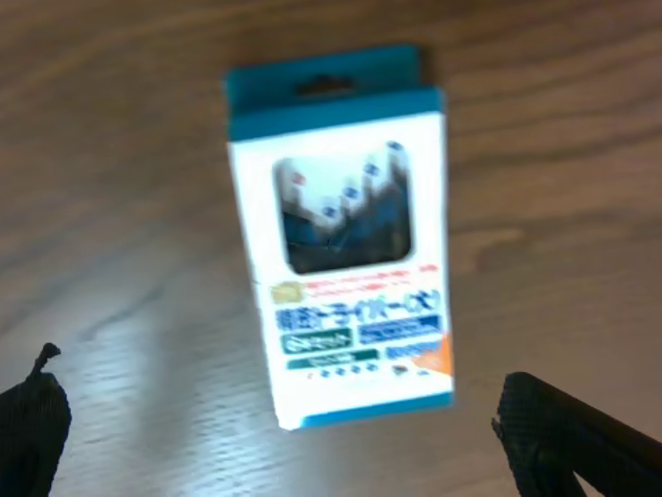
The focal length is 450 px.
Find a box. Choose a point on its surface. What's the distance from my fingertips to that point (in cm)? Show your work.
Where the fingertips would meet: at (278, 410), depth ≈ 9.5 cm
Box: at (336, 128), depth ≈ 15.8 cm
Ahead = object depth − fingertip depth = 15.8 − 9.5 = 6.3 cm
Right of the fingertips ≈ 2.0 cm
Down from the fingertips ≈ -7.6 cm
Total distance = √(ahead² + right² + down²) = √(6.3² + 2.0² + (-7.6)²) = 10.1 cm
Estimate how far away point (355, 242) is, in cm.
18.0
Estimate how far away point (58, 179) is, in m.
0.180
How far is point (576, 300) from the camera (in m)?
0.204
